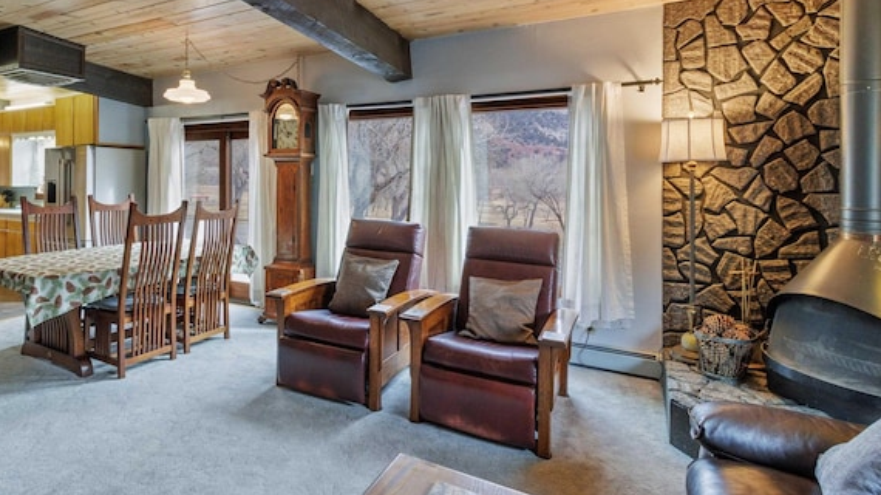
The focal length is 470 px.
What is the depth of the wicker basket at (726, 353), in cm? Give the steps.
Edge pixels: (697, 350), (755, 350)
Actual size ≈ 29.6 cm
Size in the image = 755 - 697 = 58 px
Depth = focal length · actual size / size in the image = 470 · 29.6 / 58 = 239.9 cm
